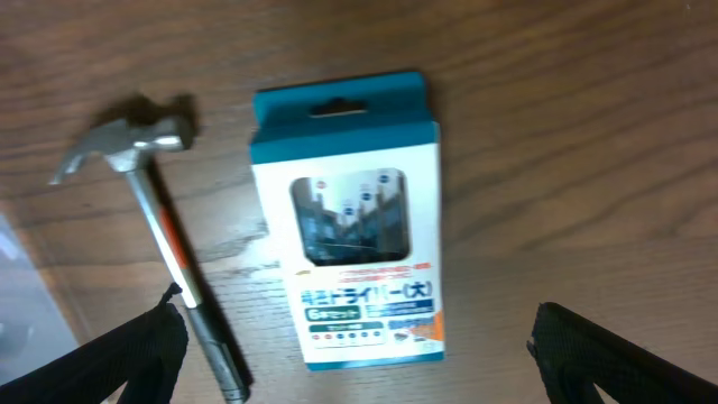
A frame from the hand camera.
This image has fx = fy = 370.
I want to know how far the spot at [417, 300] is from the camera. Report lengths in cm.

17.5 centimetres

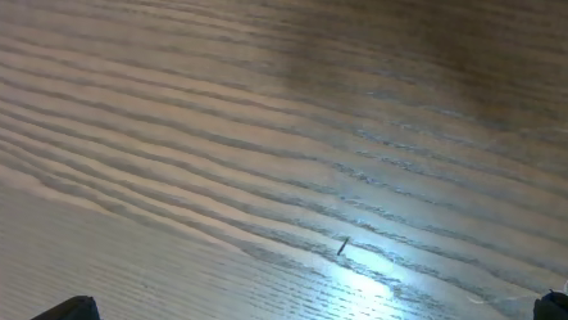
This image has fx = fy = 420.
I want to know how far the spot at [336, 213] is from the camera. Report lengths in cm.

19.8 centimetres

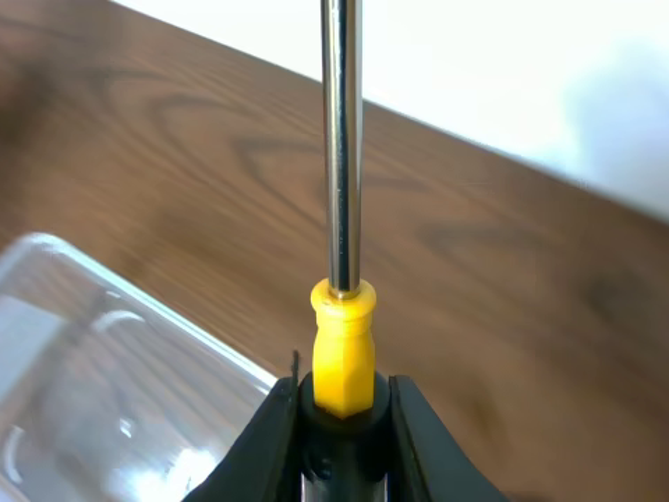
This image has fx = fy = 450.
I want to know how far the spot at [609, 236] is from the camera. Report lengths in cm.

36.9 centimetres

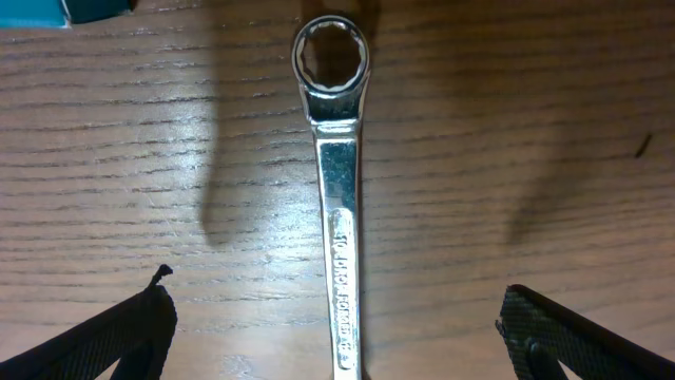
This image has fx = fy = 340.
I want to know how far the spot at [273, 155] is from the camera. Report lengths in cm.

9.2 centimetres

